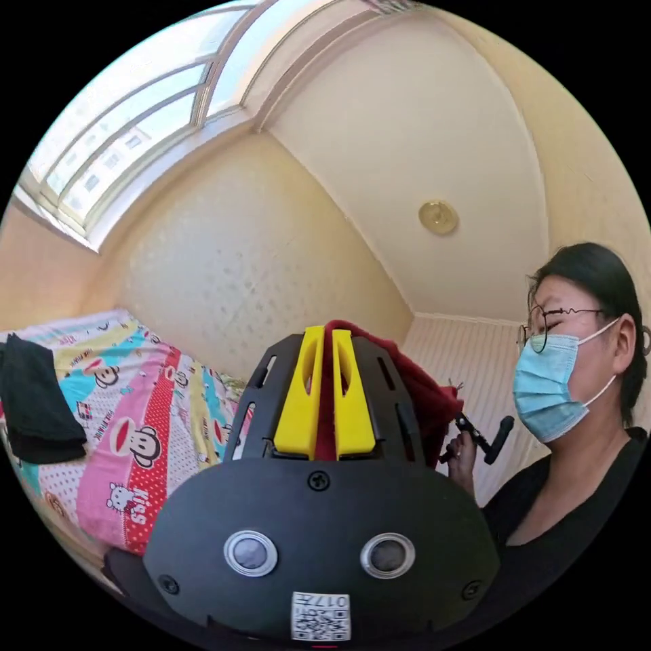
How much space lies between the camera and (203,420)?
2.718 ft

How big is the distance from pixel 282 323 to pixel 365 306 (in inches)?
50.69

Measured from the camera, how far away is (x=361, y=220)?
2.288 m

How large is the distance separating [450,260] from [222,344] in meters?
2.894

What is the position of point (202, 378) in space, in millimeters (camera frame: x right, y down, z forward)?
(-1016, 378, 1317)

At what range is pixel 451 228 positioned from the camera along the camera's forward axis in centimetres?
168.0

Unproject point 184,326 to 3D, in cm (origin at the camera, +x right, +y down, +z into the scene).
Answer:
(-135.1, -4.8, 148.8)

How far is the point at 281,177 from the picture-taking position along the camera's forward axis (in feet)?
5.736

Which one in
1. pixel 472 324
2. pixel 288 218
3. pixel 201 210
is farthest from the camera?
pixel 472 324

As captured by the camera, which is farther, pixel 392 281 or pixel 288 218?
pixel 392 281

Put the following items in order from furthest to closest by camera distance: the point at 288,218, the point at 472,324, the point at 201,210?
the point at 472,324, the point at 288,218, the point at 201,210

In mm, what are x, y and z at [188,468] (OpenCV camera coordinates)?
(-499, 484, 461)

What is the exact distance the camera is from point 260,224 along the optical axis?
68.76 inches

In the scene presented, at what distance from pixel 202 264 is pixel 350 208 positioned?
6.218 ft

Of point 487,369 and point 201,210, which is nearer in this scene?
point 201,210

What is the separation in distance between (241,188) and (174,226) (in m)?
0.782

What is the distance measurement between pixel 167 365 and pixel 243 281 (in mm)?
1074

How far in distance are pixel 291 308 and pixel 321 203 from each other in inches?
55.07

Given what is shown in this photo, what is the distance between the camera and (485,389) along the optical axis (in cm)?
212.6

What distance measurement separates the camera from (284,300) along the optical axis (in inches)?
81.02

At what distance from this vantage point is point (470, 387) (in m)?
2.275

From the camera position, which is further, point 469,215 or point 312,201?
point 312,201

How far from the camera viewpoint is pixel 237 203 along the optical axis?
1558 mm
